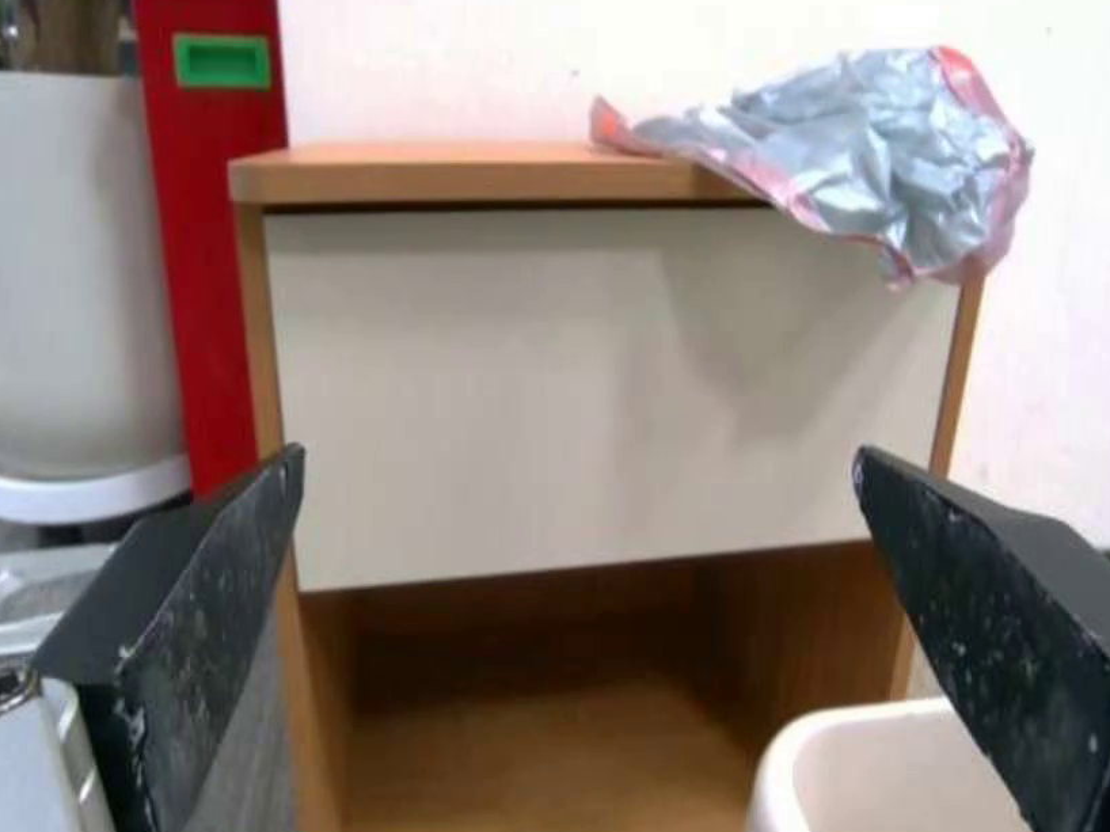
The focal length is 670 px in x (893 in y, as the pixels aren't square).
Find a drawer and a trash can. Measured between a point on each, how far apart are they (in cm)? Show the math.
Drawer: pixel (567, 387), depth ~ 33.6 cm
Trash can: pixel (205, 14), depth ~ 69.4 cm
Difference in the image plane ~ 47.8 cm
Depth difference = 69.4 - 33.6 = 35.8 cm
Straight-line distance = sqrt(difference in the image plane**2 + depth difference**2) = sqrt(47.8**2 + 35.8**2) = 59.7 cm
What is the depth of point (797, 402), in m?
0.357
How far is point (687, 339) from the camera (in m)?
0.338
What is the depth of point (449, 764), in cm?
55.5
